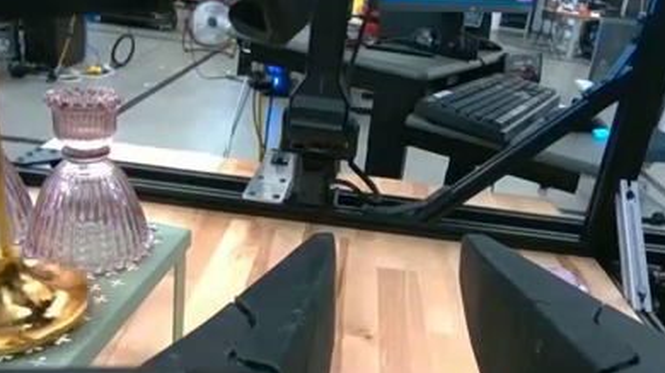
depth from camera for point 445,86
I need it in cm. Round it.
102 centimetres

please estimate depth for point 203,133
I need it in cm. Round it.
346 centimetres

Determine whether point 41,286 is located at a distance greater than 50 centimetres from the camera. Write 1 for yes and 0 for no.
0

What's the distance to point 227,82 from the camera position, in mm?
4668 millimetres

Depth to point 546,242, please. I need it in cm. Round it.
67 centimetres

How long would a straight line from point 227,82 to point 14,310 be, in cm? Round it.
458 centimetres

